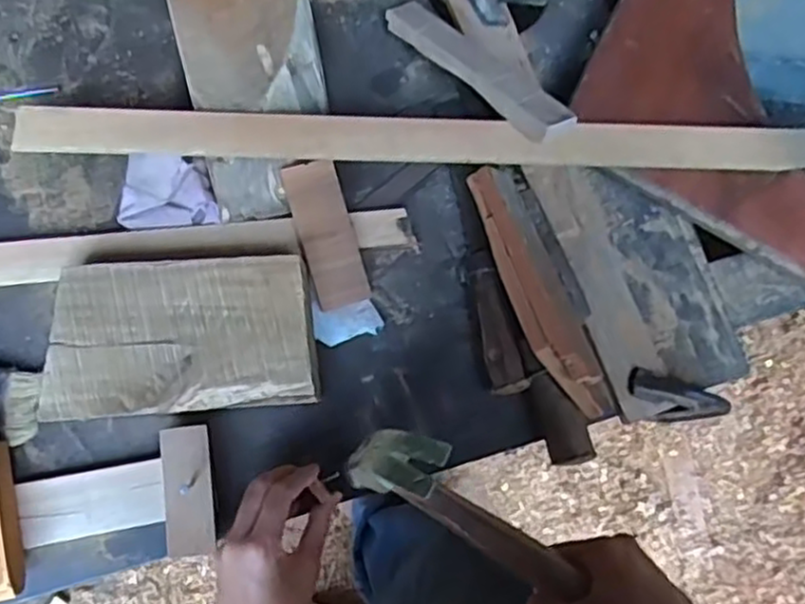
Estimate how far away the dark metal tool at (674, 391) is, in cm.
58.3
